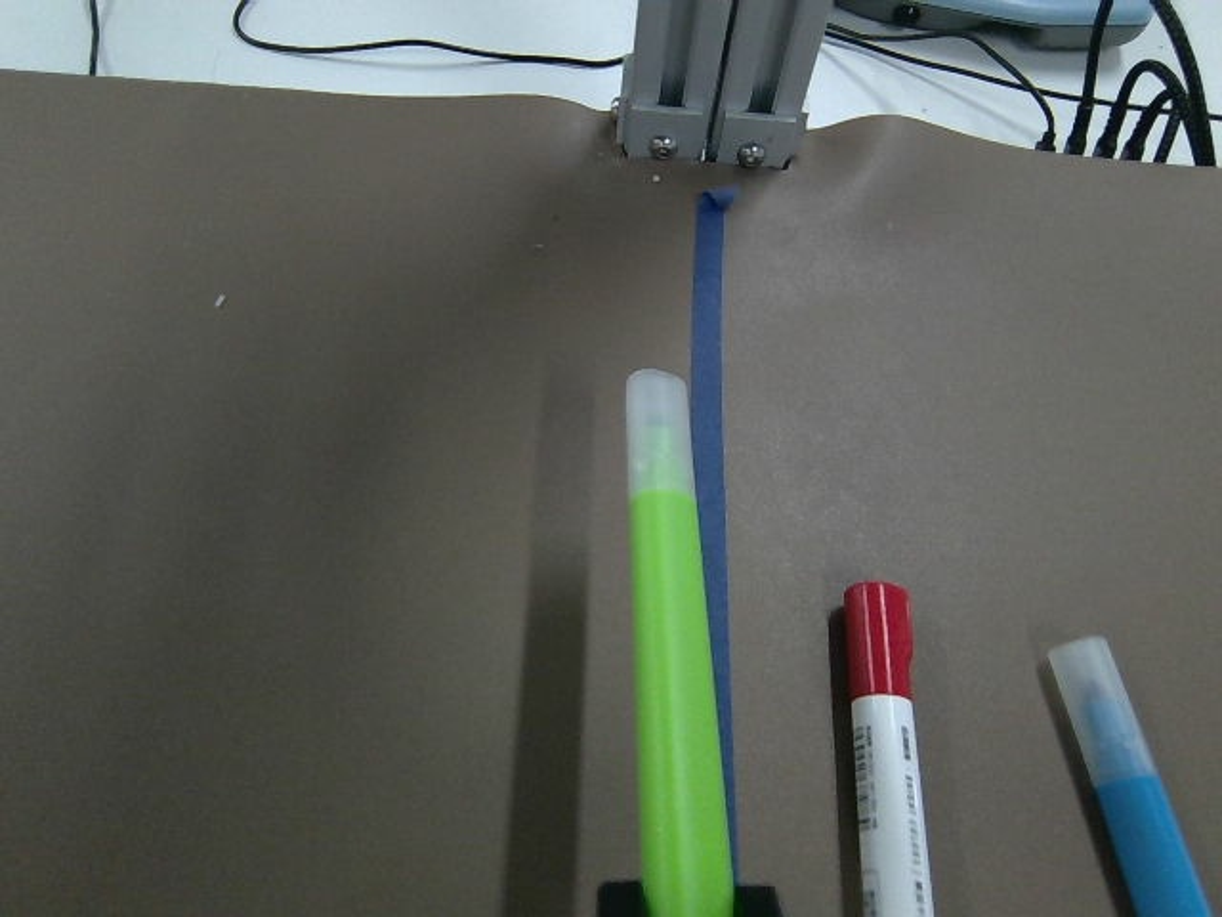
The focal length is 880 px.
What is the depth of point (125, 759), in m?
0.21
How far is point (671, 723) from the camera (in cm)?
15.8
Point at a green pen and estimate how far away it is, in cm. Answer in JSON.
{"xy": [684, 831], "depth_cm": 14.6}
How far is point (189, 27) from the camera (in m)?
0.54
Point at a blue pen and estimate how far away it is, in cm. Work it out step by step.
Location: (1152, 851)
Opposite edges: (1099, 794), (1156, 772)
Span in the image = √((1156 − 1099)² + (794 − 772)²) = 61 px
Real span ≈ 1.5 cm
Depth = focal length × real span ÷ span in the image = 880 × 1.5 ÷ 61 = 21.6 cm
